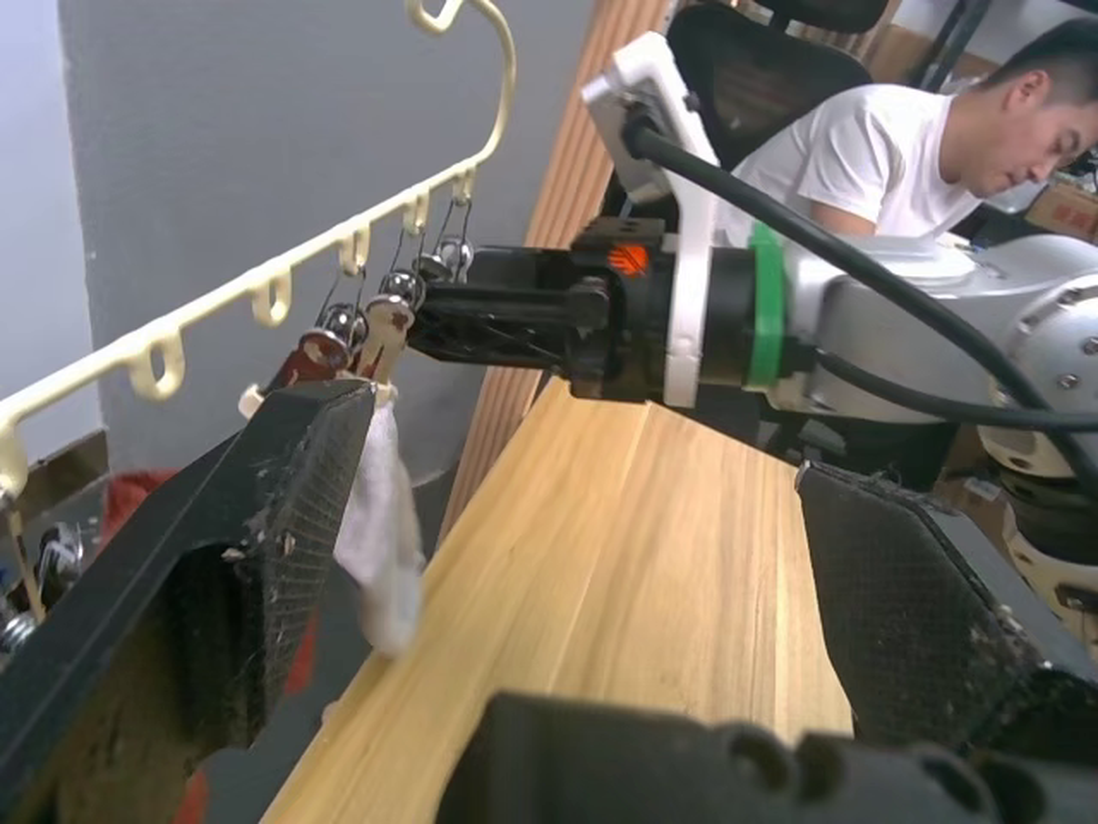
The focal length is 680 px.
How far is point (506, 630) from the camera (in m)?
0.437
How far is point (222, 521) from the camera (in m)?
0.064
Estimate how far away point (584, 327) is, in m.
0.213
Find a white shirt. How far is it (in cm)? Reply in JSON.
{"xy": [860, 155], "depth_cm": 95.1}
